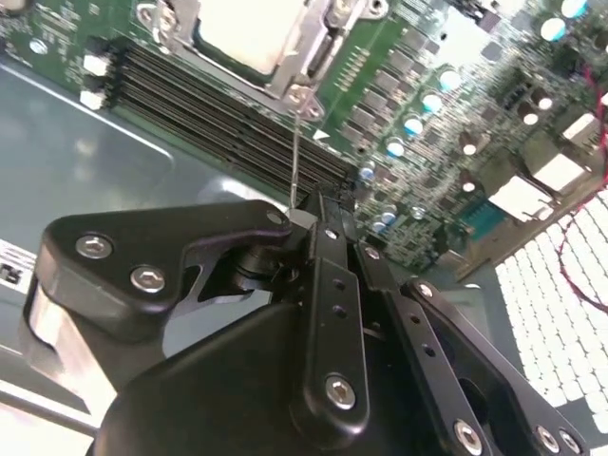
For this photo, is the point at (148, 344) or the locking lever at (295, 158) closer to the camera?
I'd say the point at (148, 344).
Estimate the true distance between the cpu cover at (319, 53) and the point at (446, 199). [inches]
Close to 4.2 inches.
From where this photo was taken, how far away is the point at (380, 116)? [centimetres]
Depth: 19.0 centimetres.
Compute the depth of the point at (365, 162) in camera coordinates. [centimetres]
It's about 20.8 centimetres away.
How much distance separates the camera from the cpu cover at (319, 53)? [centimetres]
The depth is 17.3 centimetres.
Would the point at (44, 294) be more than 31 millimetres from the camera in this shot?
yes
